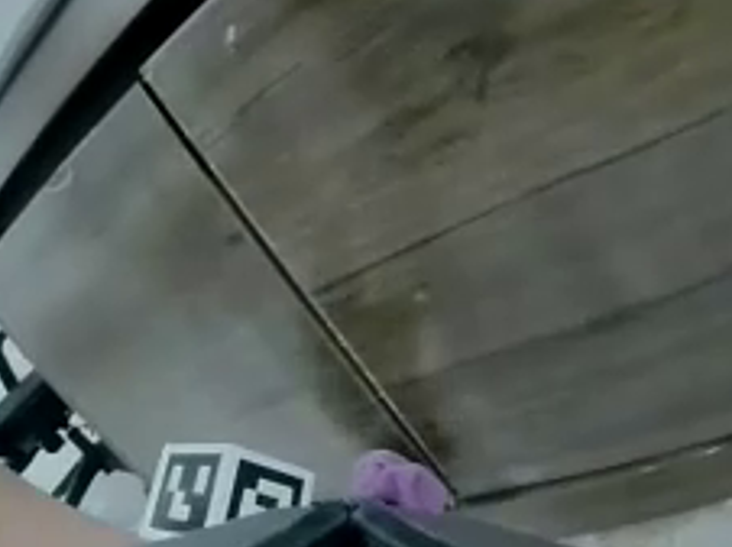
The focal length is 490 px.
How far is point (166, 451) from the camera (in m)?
0.301
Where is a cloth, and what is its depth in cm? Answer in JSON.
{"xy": [396, 483], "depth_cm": 37.3}
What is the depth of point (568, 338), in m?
0.305
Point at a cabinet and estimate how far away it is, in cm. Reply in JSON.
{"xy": [574, 121], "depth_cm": 24.1}
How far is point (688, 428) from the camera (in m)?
0.308
